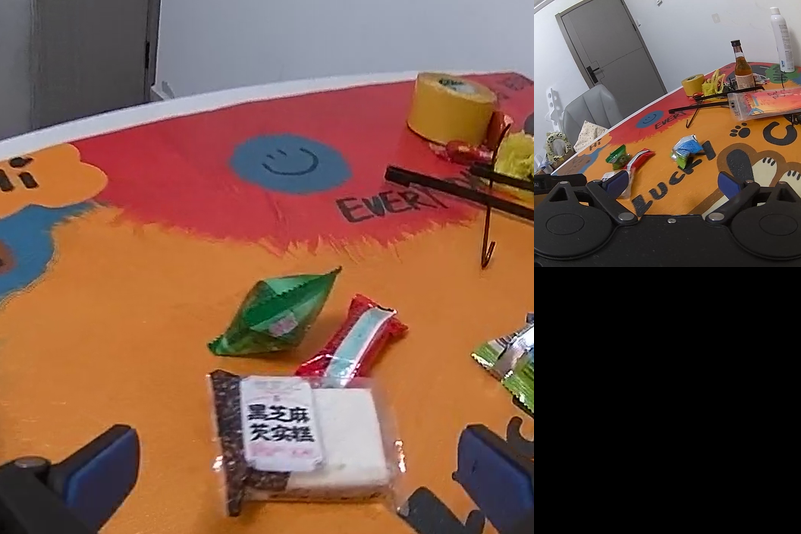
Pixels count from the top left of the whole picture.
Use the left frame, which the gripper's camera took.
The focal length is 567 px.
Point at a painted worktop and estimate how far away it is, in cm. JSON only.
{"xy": [125, 323], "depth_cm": 28.7}
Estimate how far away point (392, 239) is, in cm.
37.8
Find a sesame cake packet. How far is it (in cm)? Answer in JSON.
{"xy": [307, 445], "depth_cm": 21.8}
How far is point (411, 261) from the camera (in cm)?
36.4
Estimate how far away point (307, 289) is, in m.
0.26
